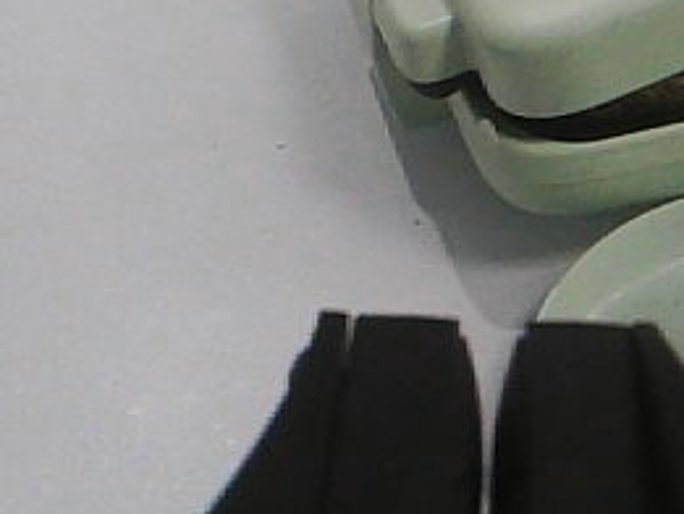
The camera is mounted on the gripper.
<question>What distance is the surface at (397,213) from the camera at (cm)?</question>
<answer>47.6 cm</answer>
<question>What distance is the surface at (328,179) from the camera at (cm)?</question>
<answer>49.5 cm</answer>
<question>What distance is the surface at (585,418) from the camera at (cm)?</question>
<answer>10.1 cm</answer>
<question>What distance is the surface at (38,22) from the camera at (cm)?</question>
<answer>60.1 cm</answer>
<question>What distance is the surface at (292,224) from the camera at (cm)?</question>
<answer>47.9 cm</answer>
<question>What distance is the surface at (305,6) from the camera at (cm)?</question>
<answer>58.7 cm</answer>
